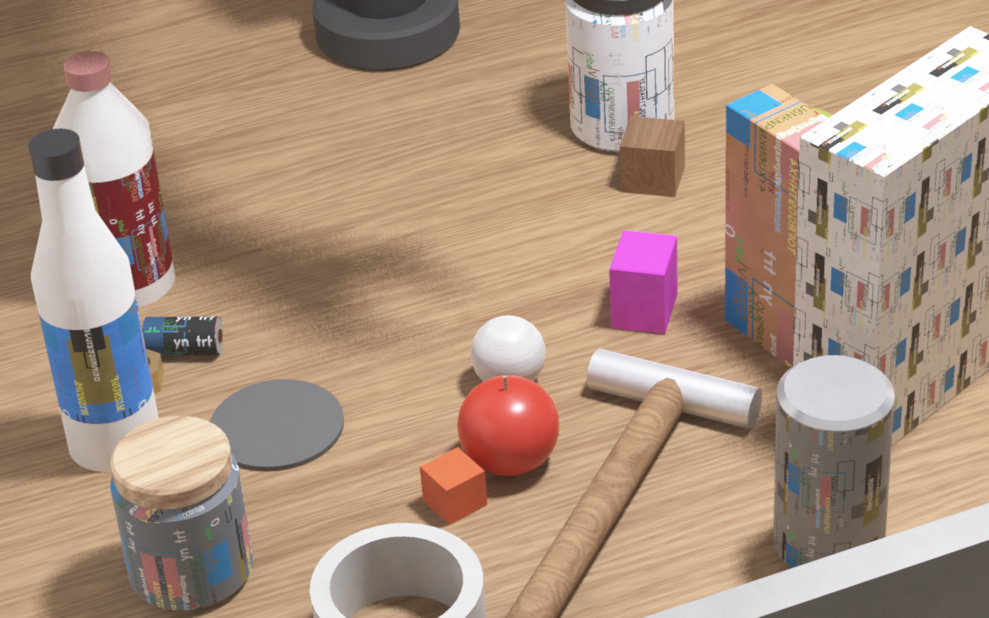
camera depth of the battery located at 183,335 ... 1.6 m
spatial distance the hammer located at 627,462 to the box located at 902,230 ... 0.2 m
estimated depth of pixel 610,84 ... 1.7 m
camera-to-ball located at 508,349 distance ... 1.5 m
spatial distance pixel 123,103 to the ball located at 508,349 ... 0.3 m
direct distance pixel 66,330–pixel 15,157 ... 0.4 m
